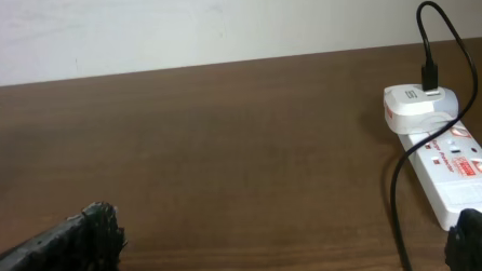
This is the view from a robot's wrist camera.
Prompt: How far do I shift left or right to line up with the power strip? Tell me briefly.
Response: For the power strip: 14.4 cm to the right.

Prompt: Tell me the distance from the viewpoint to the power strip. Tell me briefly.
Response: Close to 29.2 cm.

